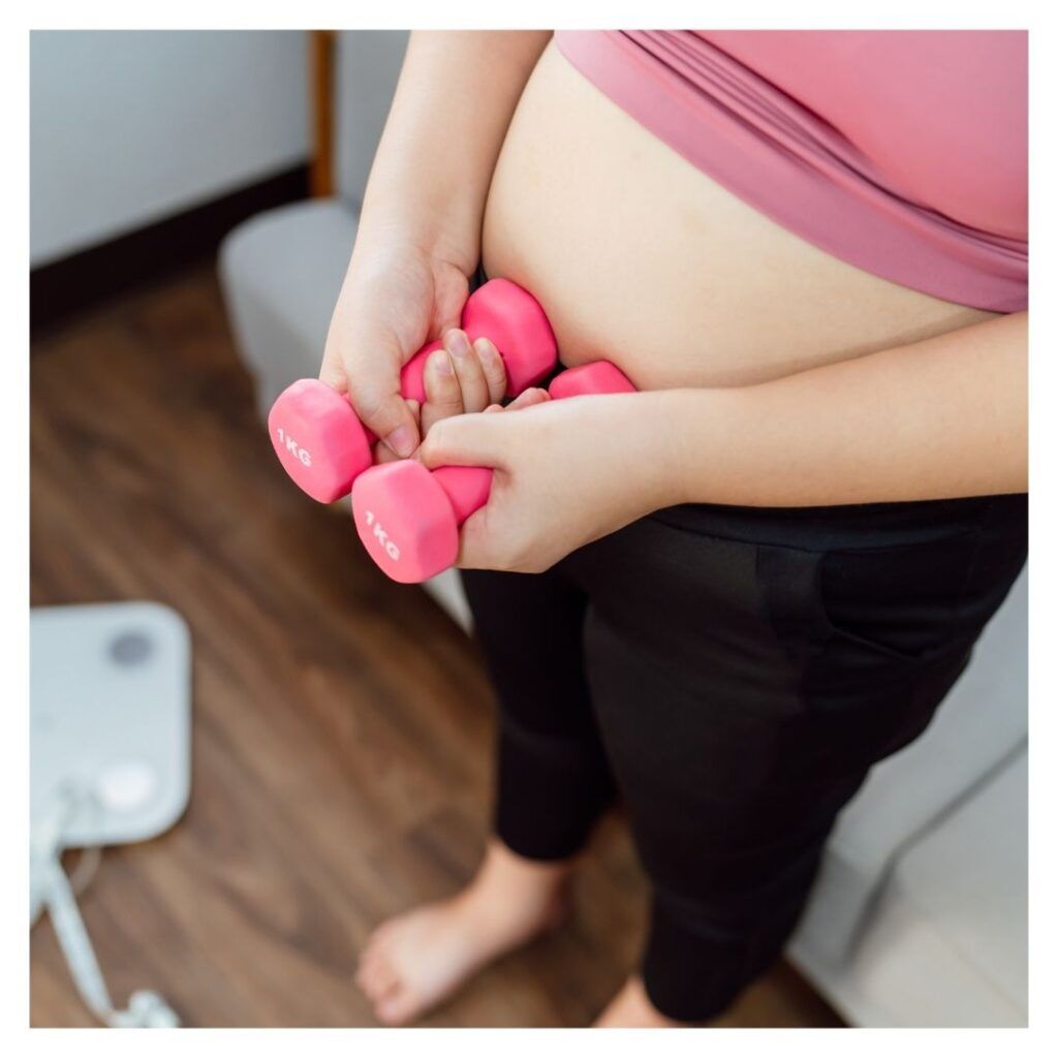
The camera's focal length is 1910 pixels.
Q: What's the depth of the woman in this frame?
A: ~4.9 ft
